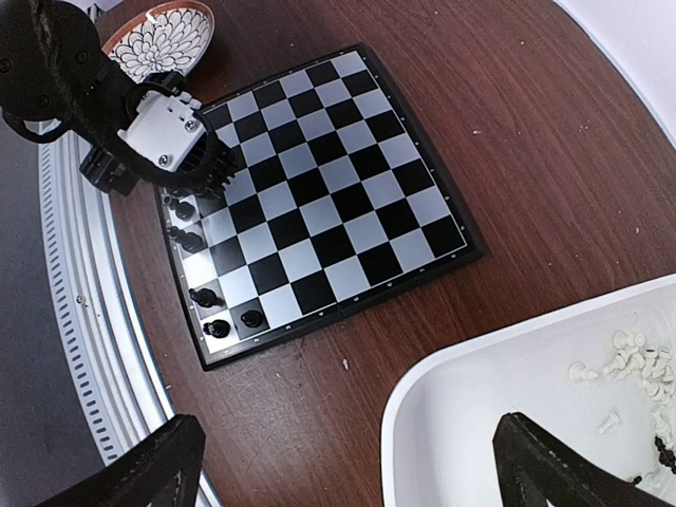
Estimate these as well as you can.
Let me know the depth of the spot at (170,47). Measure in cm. It's about 41.1 cm away.
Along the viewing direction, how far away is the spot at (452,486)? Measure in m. The spot at (452,486) sits about 0.274 m away.
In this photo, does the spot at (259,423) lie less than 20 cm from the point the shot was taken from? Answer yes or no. no
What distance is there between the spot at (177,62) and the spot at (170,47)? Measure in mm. Just about 44 mm.
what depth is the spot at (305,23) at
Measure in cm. It's roughly 40.9 cm from the lens.
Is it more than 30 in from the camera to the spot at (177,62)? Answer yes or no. no
